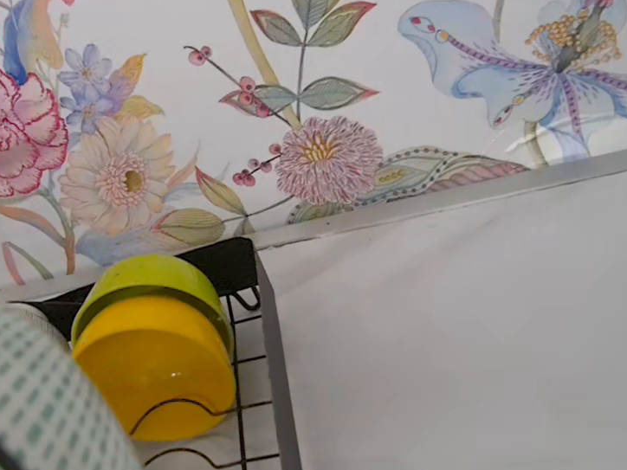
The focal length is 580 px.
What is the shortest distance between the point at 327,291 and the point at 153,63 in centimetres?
22.5

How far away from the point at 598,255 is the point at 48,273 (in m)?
0.502

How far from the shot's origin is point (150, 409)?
39.7cm

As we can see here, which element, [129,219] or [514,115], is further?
[129,219]

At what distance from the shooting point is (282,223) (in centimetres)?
57.1

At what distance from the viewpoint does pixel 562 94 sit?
1.682ft

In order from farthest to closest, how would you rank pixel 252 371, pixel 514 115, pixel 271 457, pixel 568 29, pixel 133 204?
1. pixel 133 204
2. pixel 514 115
3. pixel 568 29
4. pixel 252 371
5. pixel 271 457

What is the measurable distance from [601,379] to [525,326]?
4.8 centimetres

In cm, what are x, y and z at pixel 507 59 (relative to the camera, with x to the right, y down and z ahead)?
(13.5, -12.3, 49.2)

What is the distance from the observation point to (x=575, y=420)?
36.7 cm

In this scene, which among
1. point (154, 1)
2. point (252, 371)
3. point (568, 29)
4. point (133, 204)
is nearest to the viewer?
point (252, 371)

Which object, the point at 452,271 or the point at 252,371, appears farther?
the point at 452,271

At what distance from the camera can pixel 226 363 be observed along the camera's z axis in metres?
0.362

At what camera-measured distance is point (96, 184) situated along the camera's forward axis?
53.8cm

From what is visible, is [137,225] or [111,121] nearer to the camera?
[111,121]

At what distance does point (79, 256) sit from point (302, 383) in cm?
31.0

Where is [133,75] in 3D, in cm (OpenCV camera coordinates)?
(-15.4, -12.8, 47.4)

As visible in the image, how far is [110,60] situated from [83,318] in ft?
0.706

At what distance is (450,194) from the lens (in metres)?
0.533

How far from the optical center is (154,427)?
392 mm

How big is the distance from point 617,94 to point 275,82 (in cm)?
25.0

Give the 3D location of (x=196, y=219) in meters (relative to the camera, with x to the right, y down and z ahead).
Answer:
(-0.120, -0.015, 0.569)

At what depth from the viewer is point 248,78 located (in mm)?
484
